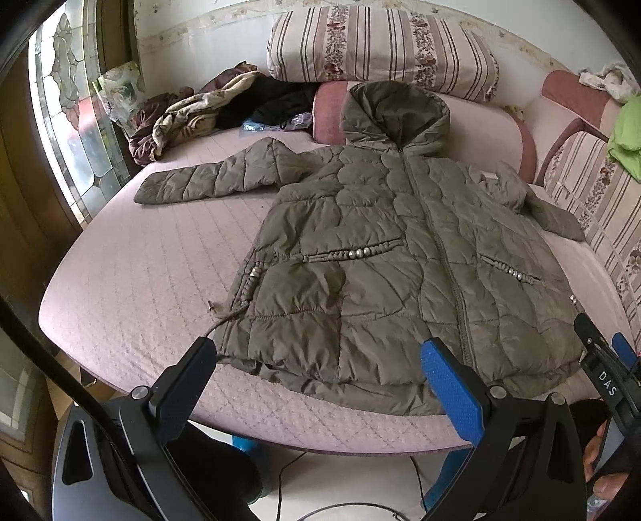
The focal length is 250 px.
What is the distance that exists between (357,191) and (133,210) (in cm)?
51.4

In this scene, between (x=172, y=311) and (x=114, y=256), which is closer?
(x=172, y=311)

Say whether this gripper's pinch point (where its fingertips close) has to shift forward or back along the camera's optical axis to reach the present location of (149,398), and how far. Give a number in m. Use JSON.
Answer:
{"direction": "back", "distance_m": 0.071}

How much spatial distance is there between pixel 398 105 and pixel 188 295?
0.655 meters

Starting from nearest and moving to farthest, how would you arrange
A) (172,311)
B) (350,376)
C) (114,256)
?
(350,376), (172,311), (114,256)

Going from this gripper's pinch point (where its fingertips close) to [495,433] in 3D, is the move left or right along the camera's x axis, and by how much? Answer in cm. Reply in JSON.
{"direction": "right", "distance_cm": 5.0}

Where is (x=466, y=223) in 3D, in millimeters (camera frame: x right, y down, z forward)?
(261, -79, 378)

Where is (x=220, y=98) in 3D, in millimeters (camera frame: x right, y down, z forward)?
(-340, -579, 643)

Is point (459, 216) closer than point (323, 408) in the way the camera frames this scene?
No

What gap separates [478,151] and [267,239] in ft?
2.448

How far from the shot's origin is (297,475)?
1.466ft

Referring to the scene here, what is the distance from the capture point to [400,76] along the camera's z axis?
0.581 meters

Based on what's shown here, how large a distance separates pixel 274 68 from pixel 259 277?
0.756 meters

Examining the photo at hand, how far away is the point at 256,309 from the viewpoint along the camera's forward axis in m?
0.249

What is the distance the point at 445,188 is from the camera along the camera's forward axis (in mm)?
475

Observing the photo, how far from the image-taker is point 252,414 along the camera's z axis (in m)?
0.215

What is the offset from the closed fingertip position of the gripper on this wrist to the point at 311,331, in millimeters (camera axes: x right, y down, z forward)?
(-9, 26, 100)

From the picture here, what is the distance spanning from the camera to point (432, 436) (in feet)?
0.624

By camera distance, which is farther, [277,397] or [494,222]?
[494,222]

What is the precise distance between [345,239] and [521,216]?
420 millimetres

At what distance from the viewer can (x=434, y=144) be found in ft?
1.861

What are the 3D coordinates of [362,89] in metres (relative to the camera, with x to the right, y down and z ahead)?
(0.105, -0.447, 0.492)

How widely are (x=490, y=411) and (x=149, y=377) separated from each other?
0.320 m

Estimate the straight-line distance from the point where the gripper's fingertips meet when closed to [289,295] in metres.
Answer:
0.130

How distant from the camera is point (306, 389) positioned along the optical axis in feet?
0.712

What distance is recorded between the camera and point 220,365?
24.0 cm

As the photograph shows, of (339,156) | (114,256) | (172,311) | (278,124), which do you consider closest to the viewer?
(172,311)
